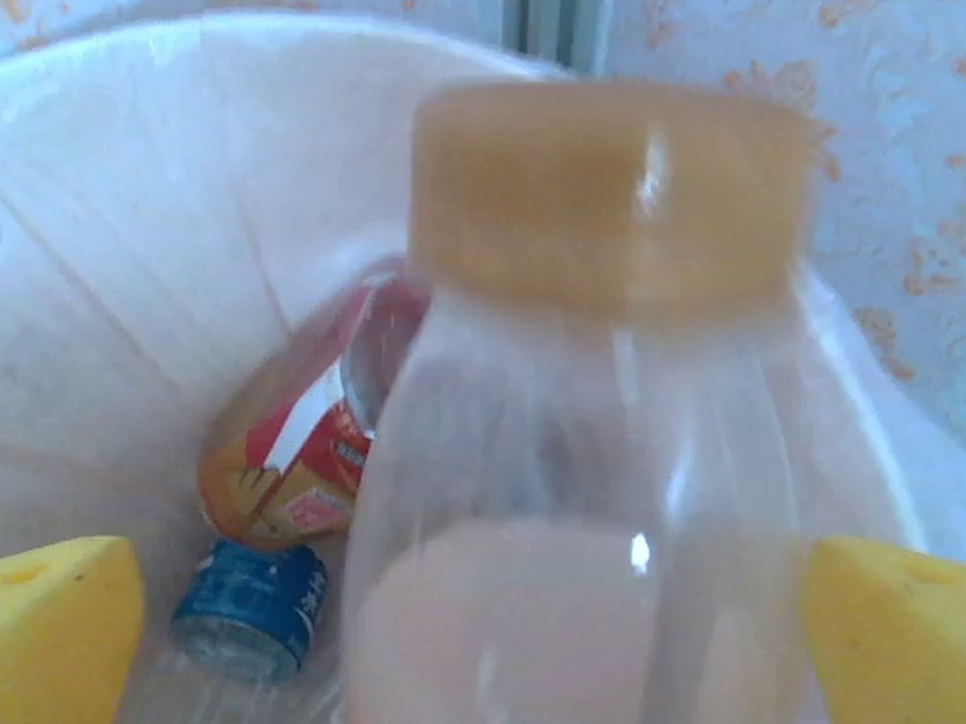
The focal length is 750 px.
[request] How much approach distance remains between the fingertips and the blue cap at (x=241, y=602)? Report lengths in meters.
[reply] ~0.166m
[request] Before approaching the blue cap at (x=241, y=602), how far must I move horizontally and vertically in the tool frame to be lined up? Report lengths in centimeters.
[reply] left by 10.1cm, then down by 19.5cm
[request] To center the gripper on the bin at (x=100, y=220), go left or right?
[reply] left
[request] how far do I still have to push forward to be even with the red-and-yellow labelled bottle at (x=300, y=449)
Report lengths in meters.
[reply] ~0.132m
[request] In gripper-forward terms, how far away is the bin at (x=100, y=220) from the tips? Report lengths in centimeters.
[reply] ~14.3cm
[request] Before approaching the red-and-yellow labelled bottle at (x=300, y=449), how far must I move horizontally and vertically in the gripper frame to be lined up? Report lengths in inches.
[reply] left by 2.2in, then down by 3.3in
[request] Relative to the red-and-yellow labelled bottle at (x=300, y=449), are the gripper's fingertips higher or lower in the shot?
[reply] lower
